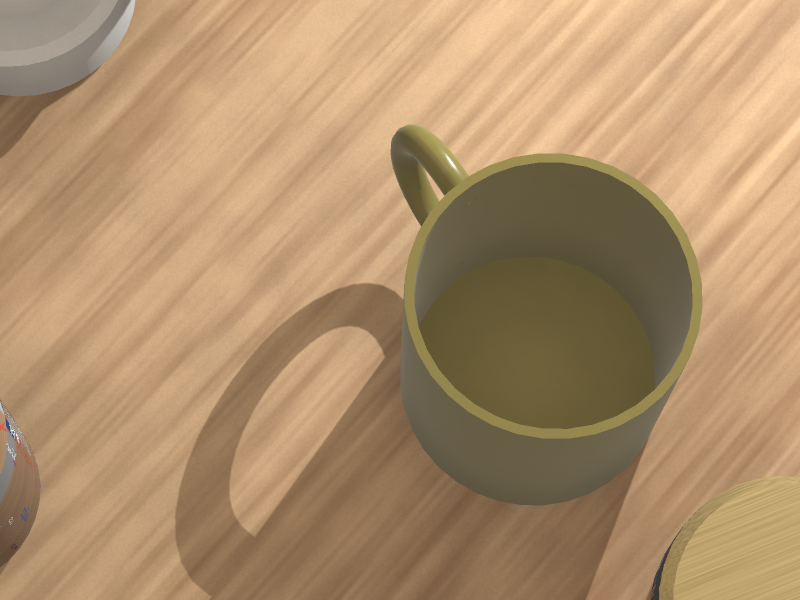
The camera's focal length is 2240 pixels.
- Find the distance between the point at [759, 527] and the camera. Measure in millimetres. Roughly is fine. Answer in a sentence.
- The point at [759, 527] appears at a camera distance of 718 millimeters.
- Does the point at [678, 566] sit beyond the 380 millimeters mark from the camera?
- yes
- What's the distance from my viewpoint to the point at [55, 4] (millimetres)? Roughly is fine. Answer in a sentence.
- The distance between the lens and the point at [55, 4] is 768 millimeters.
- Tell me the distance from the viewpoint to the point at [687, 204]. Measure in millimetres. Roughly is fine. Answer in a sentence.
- Seen from the camera, the point at [687, 204] lies at a depth of 787 millimeters.
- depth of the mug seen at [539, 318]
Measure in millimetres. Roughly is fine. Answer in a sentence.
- Relative to the camera, the mug seen at [539, 318] sits at a depth of 770 millimeters.
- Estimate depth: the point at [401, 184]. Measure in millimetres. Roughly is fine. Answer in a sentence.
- From the lens, the point at [401, 184] is about 748 millimeters away.
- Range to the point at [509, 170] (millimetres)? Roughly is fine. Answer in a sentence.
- In this image, the depth of the point at [509, 170] is roughly 688 millimeters.
